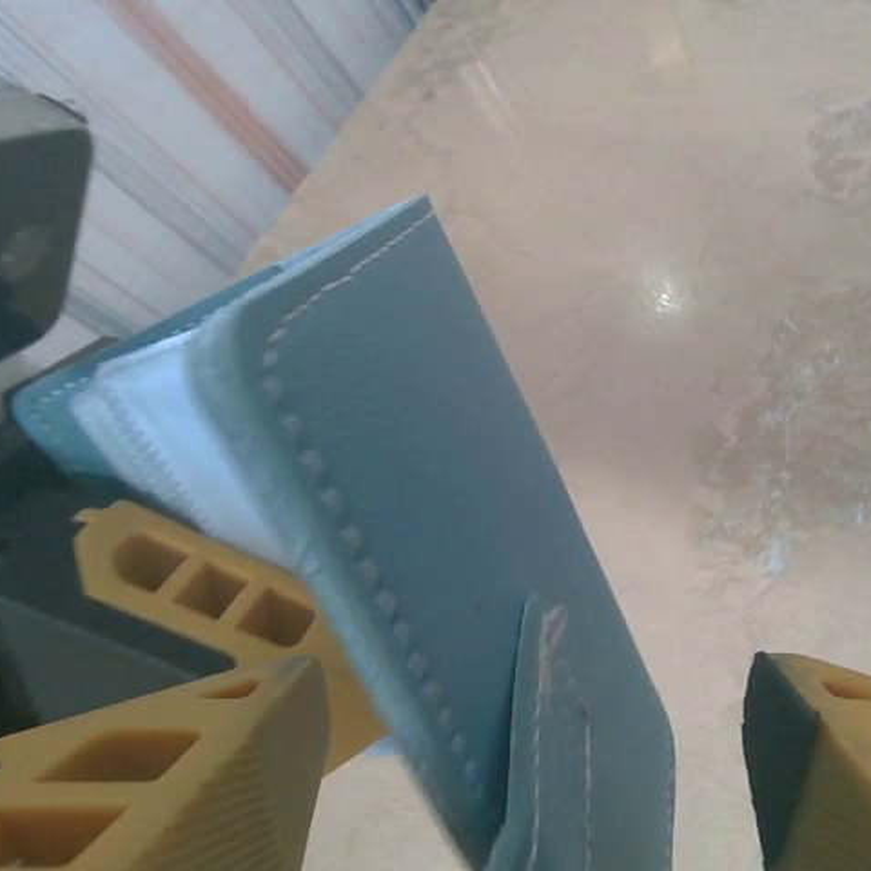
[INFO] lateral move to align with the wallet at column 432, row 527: Left 1.4 centimeters
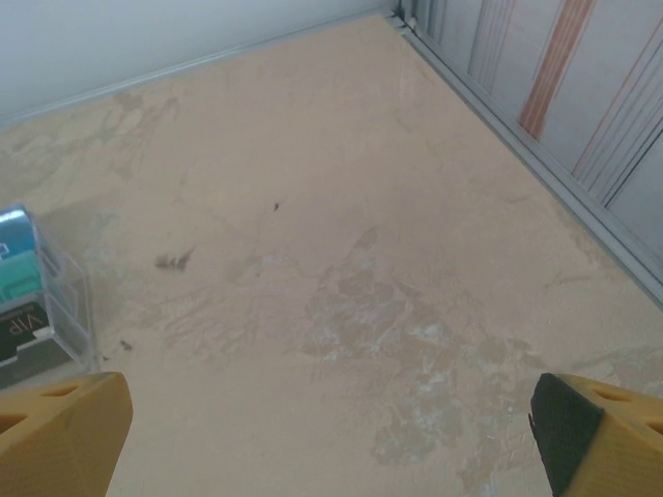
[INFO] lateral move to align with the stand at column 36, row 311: Left 19.8 centimeters
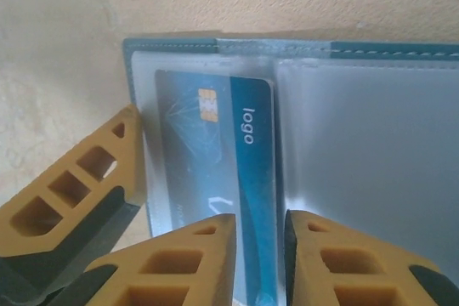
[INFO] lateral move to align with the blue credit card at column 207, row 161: Left 2.1 centimeters
